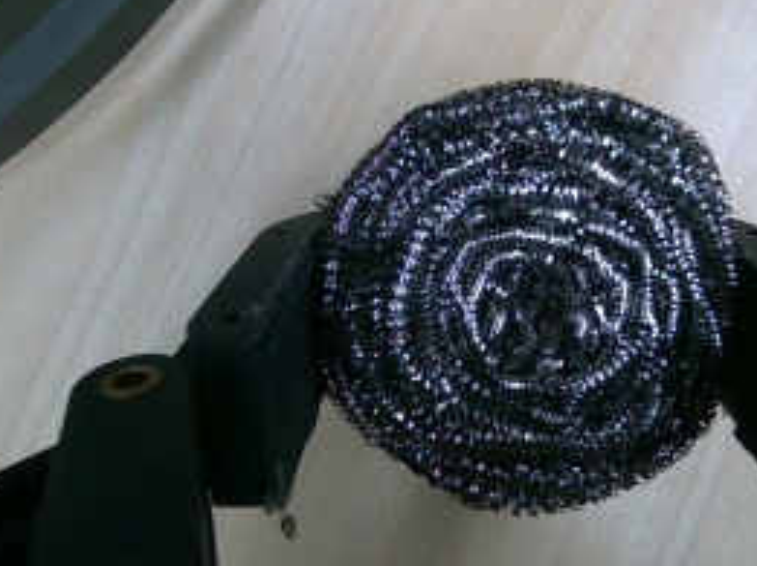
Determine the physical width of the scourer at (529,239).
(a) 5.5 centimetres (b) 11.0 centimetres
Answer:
a
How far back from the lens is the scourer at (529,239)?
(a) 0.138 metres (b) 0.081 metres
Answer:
b
